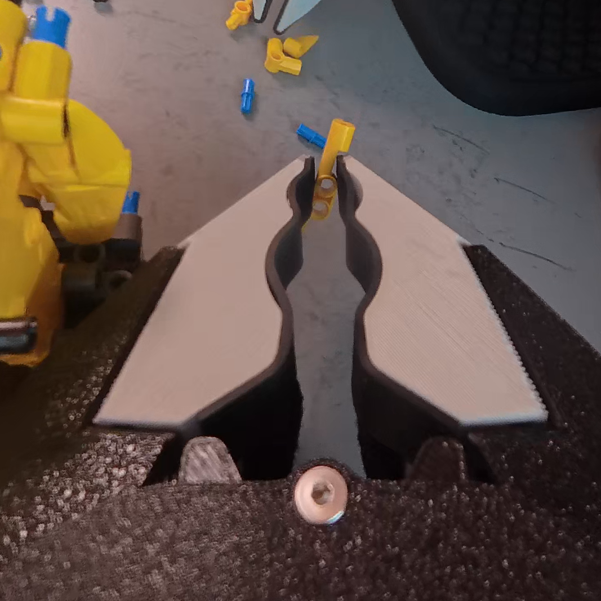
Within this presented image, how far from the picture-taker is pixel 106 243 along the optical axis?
126 millimetres

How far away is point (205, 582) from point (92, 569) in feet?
0.039

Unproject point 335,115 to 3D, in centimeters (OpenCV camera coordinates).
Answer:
(1.7, -8.9, 20.1)

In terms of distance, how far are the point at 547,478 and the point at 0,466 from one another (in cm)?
7.0

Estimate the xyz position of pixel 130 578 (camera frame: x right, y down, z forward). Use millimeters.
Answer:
(-16, 26, 54)

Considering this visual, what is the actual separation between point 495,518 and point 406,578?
12 mm

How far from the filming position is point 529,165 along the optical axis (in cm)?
22.9

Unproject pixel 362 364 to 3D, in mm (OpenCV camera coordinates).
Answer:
(10, 9, 76)

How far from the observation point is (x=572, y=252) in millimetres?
220

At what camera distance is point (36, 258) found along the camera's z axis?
0.092 metres

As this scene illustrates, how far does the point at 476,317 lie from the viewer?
0.080 metres

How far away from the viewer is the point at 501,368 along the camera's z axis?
0.239 ft

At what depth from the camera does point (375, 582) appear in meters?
0.052

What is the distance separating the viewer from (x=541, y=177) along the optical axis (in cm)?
22.9

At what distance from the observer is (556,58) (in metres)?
0.231
